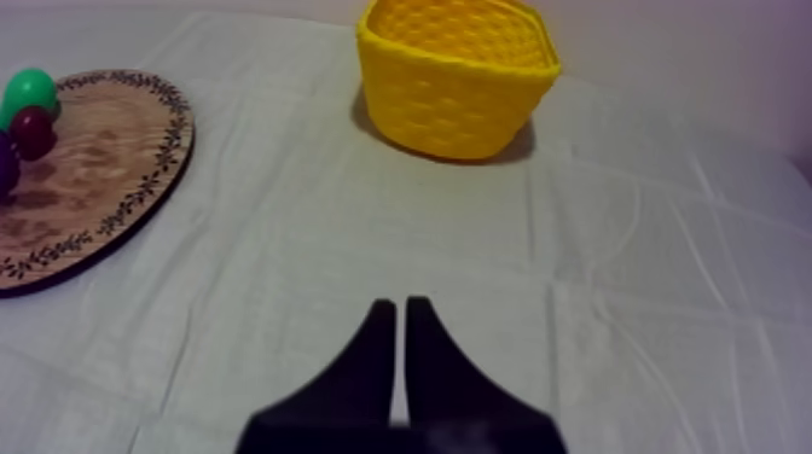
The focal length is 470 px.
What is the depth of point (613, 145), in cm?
51.2
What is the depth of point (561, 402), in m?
0.285
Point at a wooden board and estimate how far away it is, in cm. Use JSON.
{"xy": [91, 191], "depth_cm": 32.4}
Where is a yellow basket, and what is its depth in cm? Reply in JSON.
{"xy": [460, 67], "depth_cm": 34.4}
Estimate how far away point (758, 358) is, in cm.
33.4
